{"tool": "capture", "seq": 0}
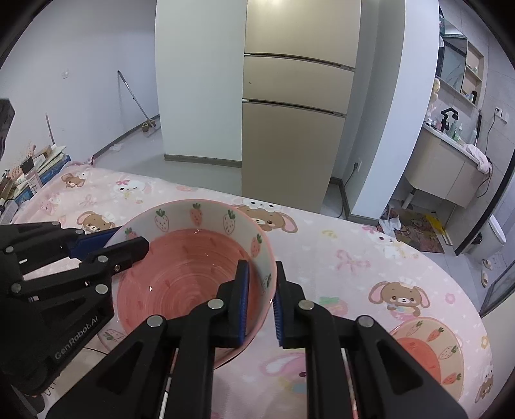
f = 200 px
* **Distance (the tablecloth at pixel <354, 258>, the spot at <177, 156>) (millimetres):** 1902
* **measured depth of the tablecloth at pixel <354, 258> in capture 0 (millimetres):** 210
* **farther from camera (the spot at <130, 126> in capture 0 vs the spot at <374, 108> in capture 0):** spot at <130, 126> in capture 0
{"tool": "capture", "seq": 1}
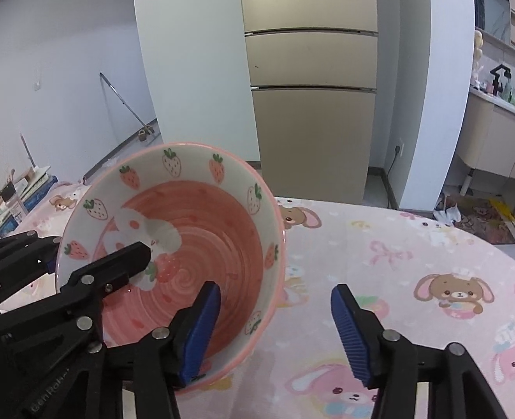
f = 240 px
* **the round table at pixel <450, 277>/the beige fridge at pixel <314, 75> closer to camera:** round table
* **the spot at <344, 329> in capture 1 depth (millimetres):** 89
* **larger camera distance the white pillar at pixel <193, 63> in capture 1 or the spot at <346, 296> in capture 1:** white pillar at pixel <193, 63> in capture 1
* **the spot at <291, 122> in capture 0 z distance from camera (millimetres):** 886
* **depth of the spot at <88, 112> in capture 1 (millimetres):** 2085
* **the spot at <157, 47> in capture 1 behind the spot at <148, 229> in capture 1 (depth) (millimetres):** 1145
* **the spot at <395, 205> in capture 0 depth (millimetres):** 1496
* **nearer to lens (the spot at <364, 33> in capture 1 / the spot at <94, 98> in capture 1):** spot at <364, 33> in capture 1
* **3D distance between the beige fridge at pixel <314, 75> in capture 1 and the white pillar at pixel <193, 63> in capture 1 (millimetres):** 950
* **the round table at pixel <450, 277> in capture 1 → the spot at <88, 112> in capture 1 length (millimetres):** 3115
